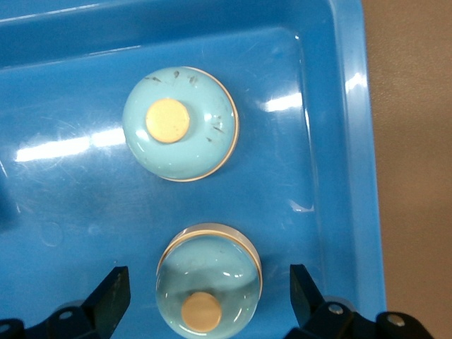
the tray located at 83,211 along-axis offset from fingertips:
0.6 inches
the tray located at 83,211 height off gripper centerline, wrist view:
up: 1.2 inches
the tray located at 83,211 lateral position vs fingertips:
left: 3.2 inches
